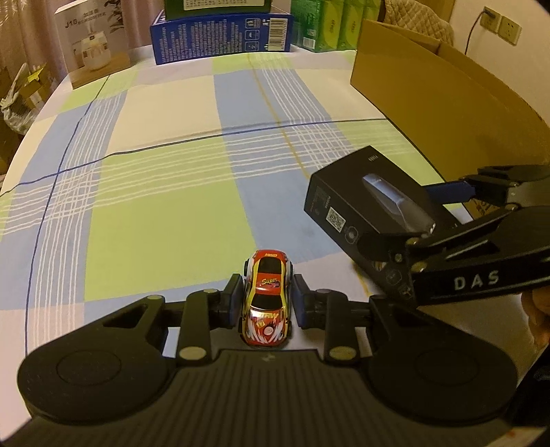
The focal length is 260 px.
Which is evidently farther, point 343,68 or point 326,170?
point 343,68

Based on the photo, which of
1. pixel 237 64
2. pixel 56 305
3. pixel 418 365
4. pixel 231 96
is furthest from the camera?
pixel 237 64

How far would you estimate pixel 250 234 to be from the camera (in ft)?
0.682

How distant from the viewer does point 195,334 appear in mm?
70

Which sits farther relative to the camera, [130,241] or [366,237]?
[130,241]

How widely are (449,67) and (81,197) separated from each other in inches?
16.84

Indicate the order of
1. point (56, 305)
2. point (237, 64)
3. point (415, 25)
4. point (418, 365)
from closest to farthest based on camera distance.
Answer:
point (418, 365) < point (56, 305) < point (237, 64) < point (415, 25)

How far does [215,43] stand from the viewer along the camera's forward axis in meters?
0.408

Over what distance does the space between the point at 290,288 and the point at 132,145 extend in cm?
24.7

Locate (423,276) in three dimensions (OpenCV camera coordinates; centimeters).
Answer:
(6.6, 2.5, 9.4)

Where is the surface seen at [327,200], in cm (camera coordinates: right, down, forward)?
(4.4, -1.4, 18.7)

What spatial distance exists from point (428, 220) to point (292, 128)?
195 mm

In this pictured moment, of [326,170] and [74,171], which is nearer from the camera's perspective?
[326,170]

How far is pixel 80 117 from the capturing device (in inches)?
11.90

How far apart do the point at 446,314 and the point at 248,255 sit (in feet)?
0.589

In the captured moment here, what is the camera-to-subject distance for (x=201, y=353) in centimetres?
6.1

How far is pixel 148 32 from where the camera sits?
101.1 cm

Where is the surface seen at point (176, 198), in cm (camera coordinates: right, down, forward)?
(-8.5, -1.8, 22.5)

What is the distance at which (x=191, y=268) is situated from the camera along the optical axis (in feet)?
0.610

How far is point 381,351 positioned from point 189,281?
15.2 cm

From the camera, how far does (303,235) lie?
0.211 meters

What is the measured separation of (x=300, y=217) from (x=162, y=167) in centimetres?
15.0

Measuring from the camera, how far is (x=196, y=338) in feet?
0.223
